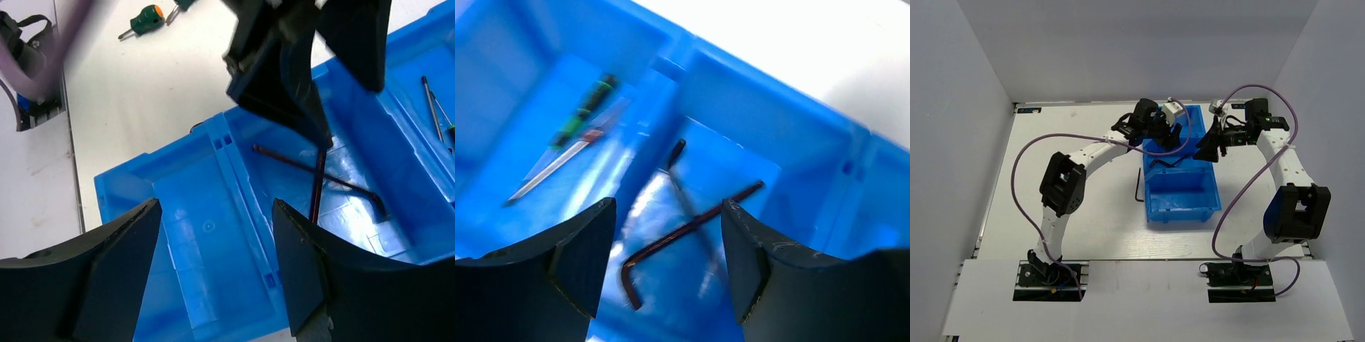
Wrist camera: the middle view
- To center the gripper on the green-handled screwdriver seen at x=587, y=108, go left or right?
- left
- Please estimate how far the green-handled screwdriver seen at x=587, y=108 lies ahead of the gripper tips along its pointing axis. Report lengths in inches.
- 5.9 inches
